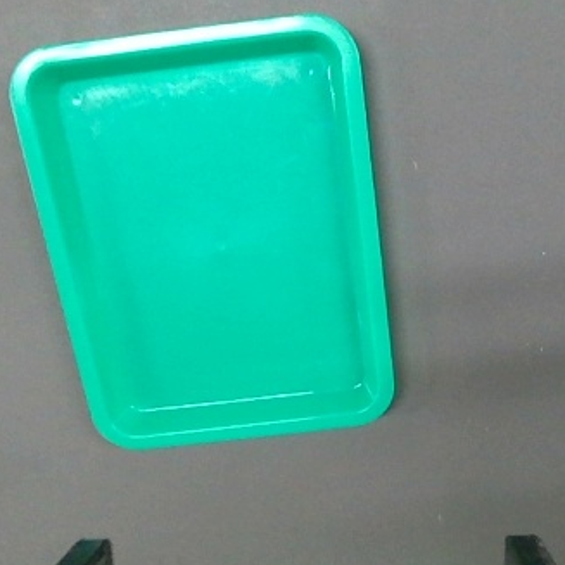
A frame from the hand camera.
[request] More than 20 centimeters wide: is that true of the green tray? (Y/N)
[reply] Y
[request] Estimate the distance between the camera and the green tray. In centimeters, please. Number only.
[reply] 56.0
